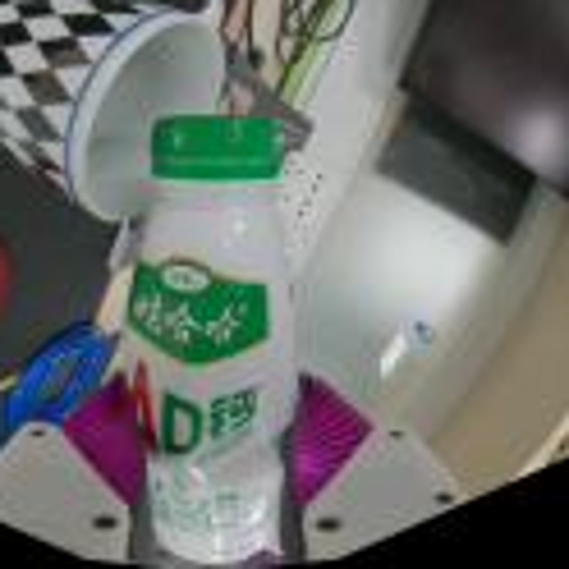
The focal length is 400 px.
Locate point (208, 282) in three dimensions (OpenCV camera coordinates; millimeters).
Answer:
(-18, 0, 97)

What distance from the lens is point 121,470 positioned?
85 millimetres

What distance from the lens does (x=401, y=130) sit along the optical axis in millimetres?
524

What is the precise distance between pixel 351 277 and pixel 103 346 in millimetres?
354

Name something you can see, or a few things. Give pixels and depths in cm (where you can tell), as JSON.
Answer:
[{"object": "white plastic bottle", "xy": [208, 341], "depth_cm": 9.9}, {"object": "dark screen", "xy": [548, 20]}, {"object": "black-and-white checkered cup", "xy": [71, 75], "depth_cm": 8.7}]

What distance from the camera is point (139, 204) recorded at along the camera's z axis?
147mm

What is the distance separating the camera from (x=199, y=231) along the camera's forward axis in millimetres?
97

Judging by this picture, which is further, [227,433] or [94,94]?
[227,433]

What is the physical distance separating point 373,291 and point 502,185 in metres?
0.250

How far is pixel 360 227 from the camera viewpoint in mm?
570

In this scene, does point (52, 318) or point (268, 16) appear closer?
point (52, 318)

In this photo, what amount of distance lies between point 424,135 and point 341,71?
149 mm

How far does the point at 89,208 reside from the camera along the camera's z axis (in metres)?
0.115

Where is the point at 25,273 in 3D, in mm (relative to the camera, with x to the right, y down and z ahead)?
(-179, -1, 239)

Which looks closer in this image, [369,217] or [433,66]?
[433,66]

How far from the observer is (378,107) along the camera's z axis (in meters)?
0.502

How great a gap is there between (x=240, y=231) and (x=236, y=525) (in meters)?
0.100

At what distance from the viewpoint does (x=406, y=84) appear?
1.441 ft
